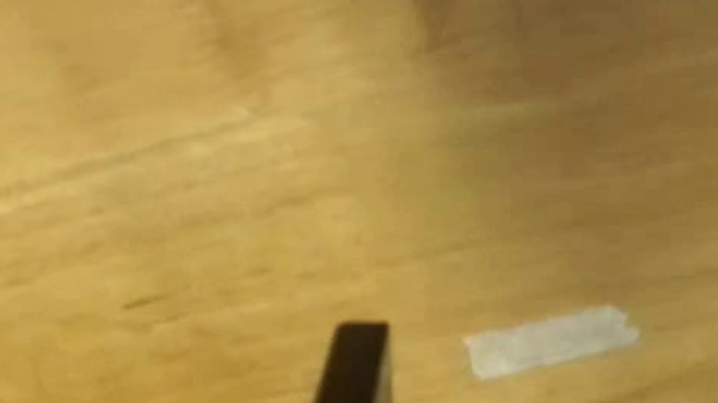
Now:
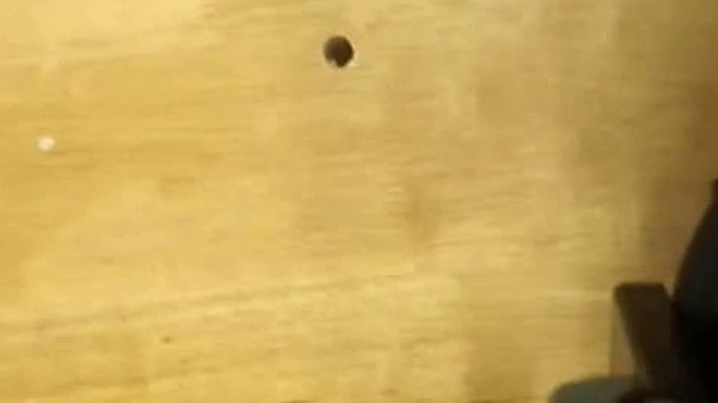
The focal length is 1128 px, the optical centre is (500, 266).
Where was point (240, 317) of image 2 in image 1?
[33, 213]
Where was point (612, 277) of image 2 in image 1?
[524, 82]
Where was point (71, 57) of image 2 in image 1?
out of view
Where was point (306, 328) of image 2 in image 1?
[126, 213]
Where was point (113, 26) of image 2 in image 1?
out of view
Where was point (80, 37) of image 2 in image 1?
out of view
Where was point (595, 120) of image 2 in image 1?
out of view
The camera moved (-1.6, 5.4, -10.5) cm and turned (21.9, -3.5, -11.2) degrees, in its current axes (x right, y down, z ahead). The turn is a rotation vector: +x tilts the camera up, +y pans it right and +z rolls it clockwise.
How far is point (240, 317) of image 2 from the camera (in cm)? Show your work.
In image 1: (33, 213)
Lens distortion: small
Corrected for the turn = (33, 213) rotated by (-21.9, 3.5, 11.2) degrees = (71, 564)
Shift in y = 564 - 317 = 247 px
Pixels from centre = 564 - 266 = 298 px
Depth = (focal length × move down - pixels from centre × move ahead) / shift = (1128 × 5.4 - 298 × (-10.5)) / 247 = (6091.2 - (-3129)) / 247 = 9220.2 / 247 = 37.3 cm
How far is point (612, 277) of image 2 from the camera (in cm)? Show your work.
In image 1: (524, 82)
Lens distortion: small
Corrected for the turn = (524, 82) rotated by (-21.9, 3.5, 11.2) degrees = (587, 532)
Shift in y = 532 - 277 = 255 px
Pixels from centre = 532 - 266 = 266 px
Depth = (focal length × move down - pixels from centre × move ahead) / shift = (1128 × 5.4 - 266 × (-10.5)) / 255 = (6091.2 - (-2793)) / 255 = 8884.2 / 255 = 34.8 cm
